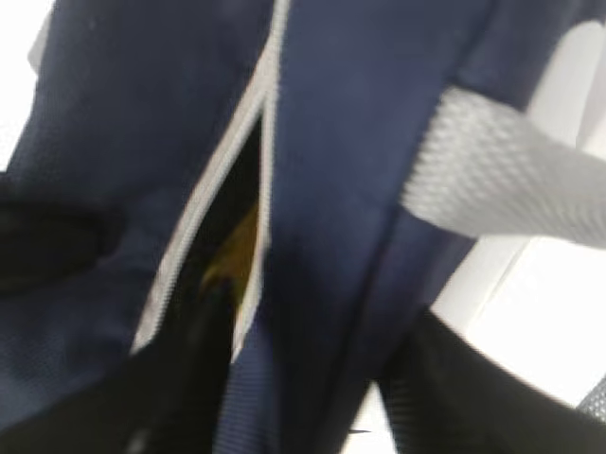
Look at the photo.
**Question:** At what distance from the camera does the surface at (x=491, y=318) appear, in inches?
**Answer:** It's about 10.7 inches away.

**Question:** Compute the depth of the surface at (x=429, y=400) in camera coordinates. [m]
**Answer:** Roughly 0.073 metres from the viewpoint.

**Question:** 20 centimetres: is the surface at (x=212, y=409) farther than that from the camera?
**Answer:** No

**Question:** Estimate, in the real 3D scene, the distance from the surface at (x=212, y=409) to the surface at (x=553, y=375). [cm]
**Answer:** Roughly 22.7 centimetres in a straight line.

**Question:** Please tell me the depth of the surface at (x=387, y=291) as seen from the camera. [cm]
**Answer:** Roughly 9.7 centimetres.

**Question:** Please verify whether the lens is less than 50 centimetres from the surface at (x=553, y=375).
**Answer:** Yes

